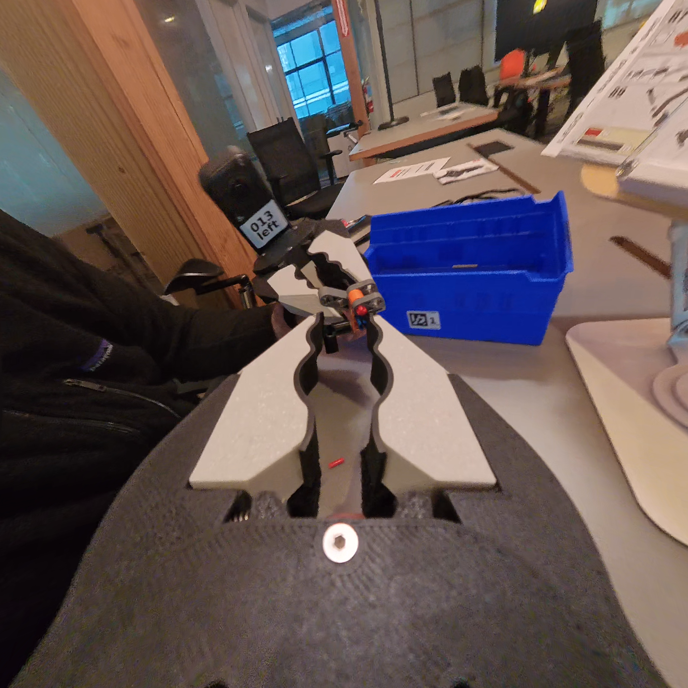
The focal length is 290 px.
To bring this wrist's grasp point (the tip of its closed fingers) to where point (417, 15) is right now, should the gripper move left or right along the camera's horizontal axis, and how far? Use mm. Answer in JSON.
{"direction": "right", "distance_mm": 1267}

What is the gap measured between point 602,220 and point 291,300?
0.594 metres

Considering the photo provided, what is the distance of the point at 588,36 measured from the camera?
1668 mm

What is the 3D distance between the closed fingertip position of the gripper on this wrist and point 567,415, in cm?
24.4

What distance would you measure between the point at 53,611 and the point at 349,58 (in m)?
5.307

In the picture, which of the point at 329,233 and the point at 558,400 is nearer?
the point at 329,233

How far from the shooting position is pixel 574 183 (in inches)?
26.19

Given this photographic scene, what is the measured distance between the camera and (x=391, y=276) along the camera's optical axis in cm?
33.7

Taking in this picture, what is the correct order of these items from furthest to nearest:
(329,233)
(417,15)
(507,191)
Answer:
1. (417,15)
2. (507,191)
3. (329,233)

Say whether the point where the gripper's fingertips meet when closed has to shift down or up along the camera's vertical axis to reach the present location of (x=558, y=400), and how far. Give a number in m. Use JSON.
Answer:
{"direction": "down", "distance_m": 0.069}

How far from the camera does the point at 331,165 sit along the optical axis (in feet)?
8.005

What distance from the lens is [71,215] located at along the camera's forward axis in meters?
2.242

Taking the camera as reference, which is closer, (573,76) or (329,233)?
(329,233)

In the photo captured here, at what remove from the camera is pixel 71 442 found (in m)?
0.259

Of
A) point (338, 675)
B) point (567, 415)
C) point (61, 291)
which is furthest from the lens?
point (61, 291)

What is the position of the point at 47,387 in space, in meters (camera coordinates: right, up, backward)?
(-0.273, -0.040, -0.266)

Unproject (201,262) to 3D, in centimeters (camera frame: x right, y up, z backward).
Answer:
(-30.2, 17.3, -61.1)

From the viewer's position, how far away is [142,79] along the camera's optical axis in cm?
50.1

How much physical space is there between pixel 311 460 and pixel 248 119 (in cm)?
475.4

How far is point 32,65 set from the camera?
448mm

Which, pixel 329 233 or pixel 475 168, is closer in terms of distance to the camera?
pixel 329 233

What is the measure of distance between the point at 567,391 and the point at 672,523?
0.381ft

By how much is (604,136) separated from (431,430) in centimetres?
32.8

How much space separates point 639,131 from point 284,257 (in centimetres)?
29.2

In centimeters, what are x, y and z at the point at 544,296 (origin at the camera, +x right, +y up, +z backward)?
(19.6, 4.6, -28.2)

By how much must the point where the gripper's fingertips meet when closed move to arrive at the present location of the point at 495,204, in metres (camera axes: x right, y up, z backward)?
(0.221, 0.188, -0.269)

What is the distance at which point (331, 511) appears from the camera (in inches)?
10.06
